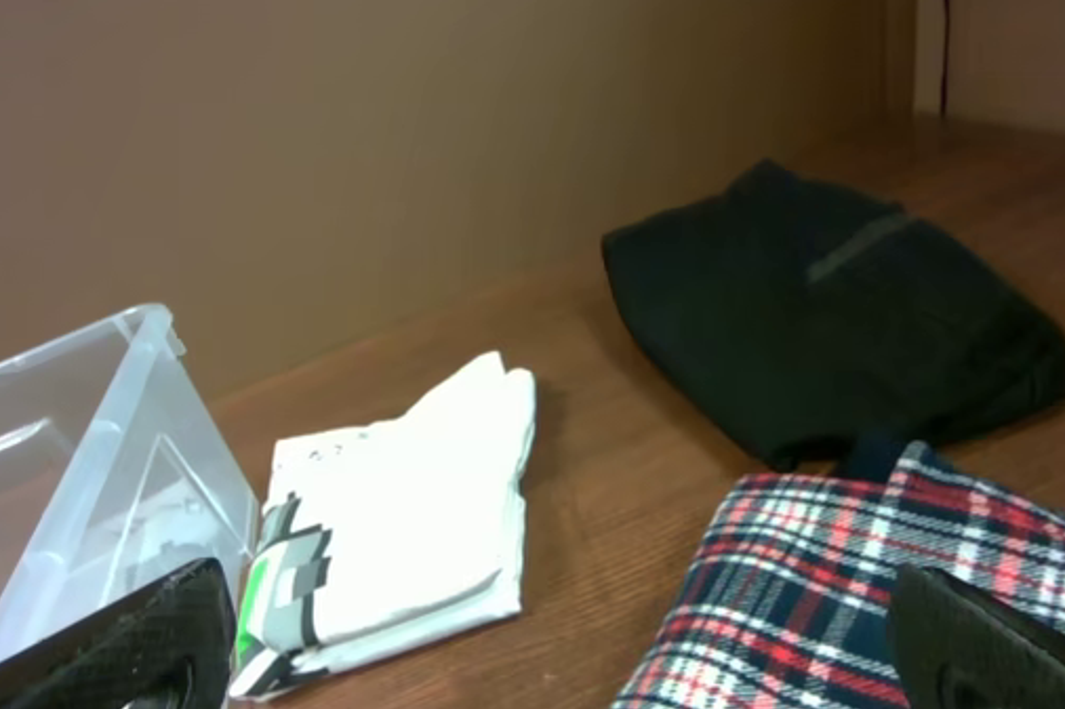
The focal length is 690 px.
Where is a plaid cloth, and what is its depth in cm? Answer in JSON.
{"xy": [767, 655], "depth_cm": 20.6}
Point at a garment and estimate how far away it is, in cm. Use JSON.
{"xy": [824, 318], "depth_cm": 34.9}
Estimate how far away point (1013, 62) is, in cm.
55.9
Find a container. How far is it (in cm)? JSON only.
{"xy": [81, 487], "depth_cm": 23.7}
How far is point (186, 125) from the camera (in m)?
0.481
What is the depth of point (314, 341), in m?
0.580
